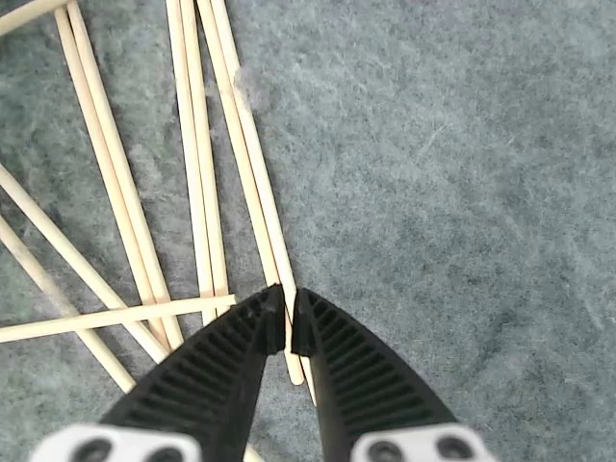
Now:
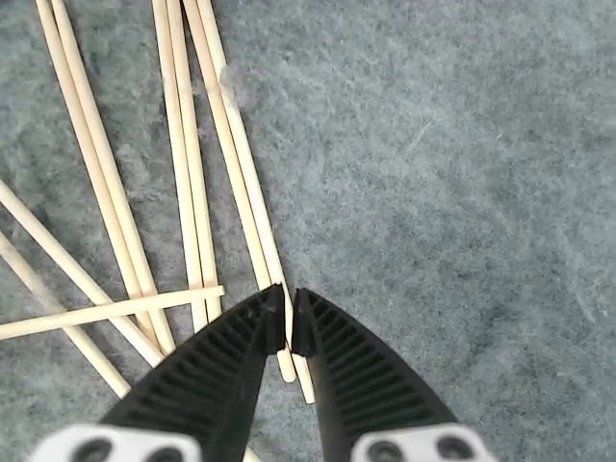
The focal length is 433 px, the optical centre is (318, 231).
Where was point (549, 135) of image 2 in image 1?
[560, 141]
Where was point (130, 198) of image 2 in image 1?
[142, 199]
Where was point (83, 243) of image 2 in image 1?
[94, 242]
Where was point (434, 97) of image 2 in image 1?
[446, 102]
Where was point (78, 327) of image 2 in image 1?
[90, 329]
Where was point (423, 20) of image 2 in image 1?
[436, 25]
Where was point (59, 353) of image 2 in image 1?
[68, 352]
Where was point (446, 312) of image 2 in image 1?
[455, 316]
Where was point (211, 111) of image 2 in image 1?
[223, 112]
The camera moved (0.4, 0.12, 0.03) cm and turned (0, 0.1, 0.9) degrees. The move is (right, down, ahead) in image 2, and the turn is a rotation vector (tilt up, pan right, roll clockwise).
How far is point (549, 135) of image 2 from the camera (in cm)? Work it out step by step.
In image 1: (560, 141)
Lens distortion: small
Without the rotation = (560, 141) rotated by (0, -0.1, -0.9) degrees = (558, 137)
Parallax in x = 558 - 549 = 9 px, too small to triangulate
Estimated depth ≈ 19.7 cm
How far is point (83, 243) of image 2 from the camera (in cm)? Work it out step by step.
In image 1: (94, 242)
Lens distortion: small
Without the rotation = (94, 242) rotated by (0, -0.1, -0.9) degrees = (93, 246)
Parallax in x = 93 - 83 = 10 px
Pixels from centre = 93 - 318 = -225 px
Depth = (focal length · move right - pixels from centre · move ahead) / parallax = (433 · 0.4 - (-225) · 0.03) / 10 = (173.2 - (-6.75)) / 10 = 179.95 / 10 = 18.0 cm
